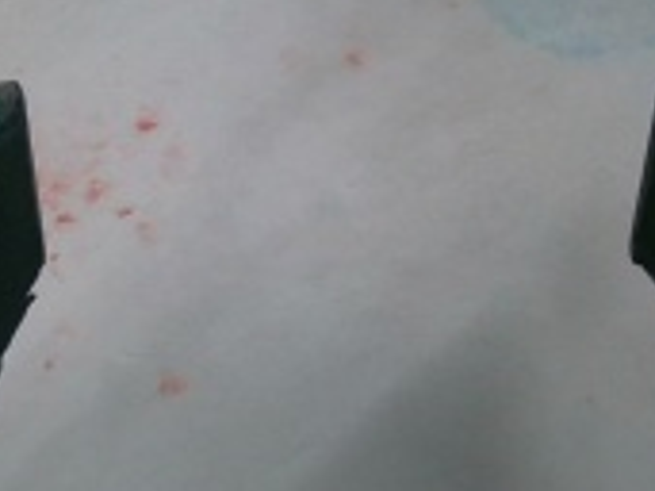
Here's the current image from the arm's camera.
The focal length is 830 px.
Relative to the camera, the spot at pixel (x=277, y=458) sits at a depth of 13.3cm.
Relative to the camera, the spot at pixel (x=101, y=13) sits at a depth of 19.0cm.
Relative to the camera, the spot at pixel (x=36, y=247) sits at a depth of 9.9cm.
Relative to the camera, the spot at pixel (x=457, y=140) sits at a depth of 15.4cm.
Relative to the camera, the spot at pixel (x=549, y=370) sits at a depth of 13.1cm.
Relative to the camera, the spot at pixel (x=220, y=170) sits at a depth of 16.2cm.
